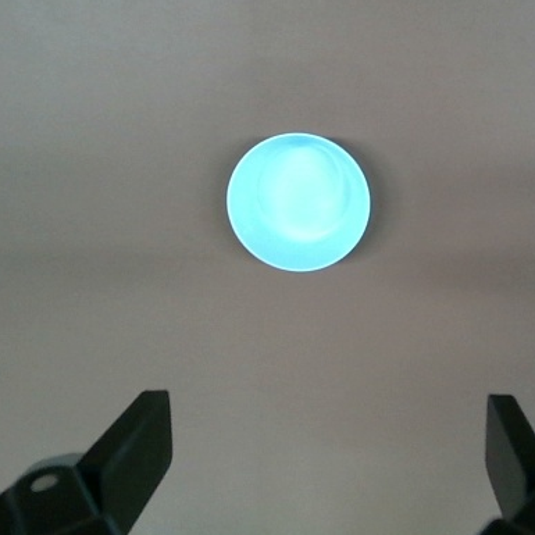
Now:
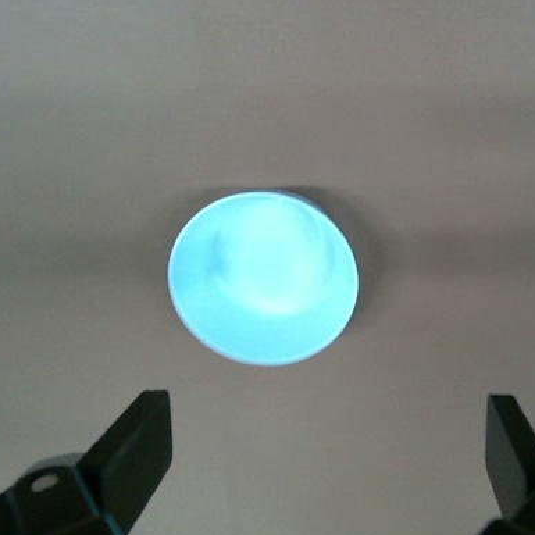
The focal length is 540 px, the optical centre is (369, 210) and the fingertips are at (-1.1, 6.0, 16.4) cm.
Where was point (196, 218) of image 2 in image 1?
[250, 153]
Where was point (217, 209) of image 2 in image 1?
[263, 148]
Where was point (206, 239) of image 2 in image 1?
[253, 176]
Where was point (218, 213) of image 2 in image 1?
[264, 153]
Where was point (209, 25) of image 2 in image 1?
[262, 8]
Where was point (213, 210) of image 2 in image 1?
[260, 149]
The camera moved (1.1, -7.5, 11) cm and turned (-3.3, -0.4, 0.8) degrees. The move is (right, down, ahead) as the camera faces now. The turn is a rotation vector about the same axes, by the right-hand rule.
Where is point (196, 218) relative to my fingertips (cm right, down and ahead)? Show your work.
Match in image 1: (250, 153)
Lens distortion: small
With the camera's turn undone = (250, 153) rotated by (3.3, 0.4, -0.8) degrees = (252, 123)
Disparity in y = 123 - 218 = -95 px
Pixels from centre = 123 - 210 = -87 px
Depth = (focal length * move down - pixels from centre * move ahead) / disparity = (540 * (-7.5) - (-87) * 11) / (-95) = (-4050 - (-957)) / (-95) = -3093 / (-95) = 32.6 cm
Right of the camera = (x - centre x) * depth / focal length = (196 - 369) * 32.6 / 540 = -10.4 cm
Down from the camera = (y - centre y) * depth / focal length = (218 - 210) * 32.6 / 540 = 0.5 cm
From the fingertips = (right, down, depth) - fingertips = (-10.4, 0.5, 32.6) - (-1.1, 6.0, 16.4) = (-9.3, -5.5, 16.2) cm
Would the fingertips close on that exact spot? no
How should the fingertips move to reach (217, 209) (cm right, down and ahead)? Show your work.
Match in image 1: (263, 148)
Lens distortion: small
With the camera's turn undone = (263, 148) rotated by (3.3, 0.4, -0.8) degrees = (265, 118)
Disparity in y = 118 - 209 = -91 px
Pixels from centre = 118 - 210 = -92 px
Depth = (focal length * move down - pixels from centre * move ahead) / disparity = (540 * (-7.5) - (-92) * 11) / (-91) = (-4050 - (-1012)) / (-91) = -3038 / (-91) = 33.4 cm
Right of the camera = (x - centre x) * depth / focal length = (217 - 369) * 33.4 / 540 = -9.4 cm
Down from the camera = (y - centre y) * depth / focal length = (209 - 210) * 33.4 / 540 = -0.1 cm
From the fingertips = (right, down, depth) - fingertips = (-9.4, -0.1, 33.4) - (-1.1, 6.0, 16.4) = (-8.3, -6.1, 17.0) cm
Would the fingertips close on that exact spot? no
